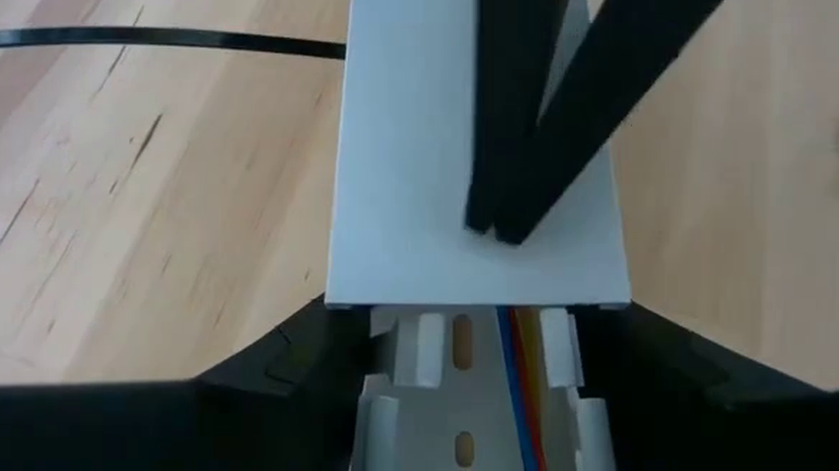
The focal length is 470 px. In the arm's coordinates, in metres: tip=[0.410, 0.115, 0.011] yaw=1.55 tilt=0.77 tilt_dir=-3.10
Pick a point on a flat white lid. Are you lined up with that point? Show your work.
Flat white lid: at (440, 170)
Spot straight below the gripper: (472, 298)
Error right in the picture ≈ -0.006 m
Error up in the picture ≈ 0.018 m
Picture right, in the arm's axes = (cos(yaw), sin(yaw)) = (cos(1.55), sin(1.55)) = (0.021, 1.000)
Picture up, in the arm's axes = (-sin(yaw), cos(yaw)) = (-1.000, 0.021)
Move = error right · picture right + error up · picture up = -0.006 · (0.021, 1.000) + 0.018 · (-1.000, 0.021) = (-0.018, -0.006) m
Goal = tip + move = (0.410, 0.115) + (-0.018, -0.006) = (0.392, 0.109) m
Distance to move = √((-0.018)² + (-0.006)²) = 0.019 m
Lined up (within 0.02 m)? 0.019 < 0.02, so yes
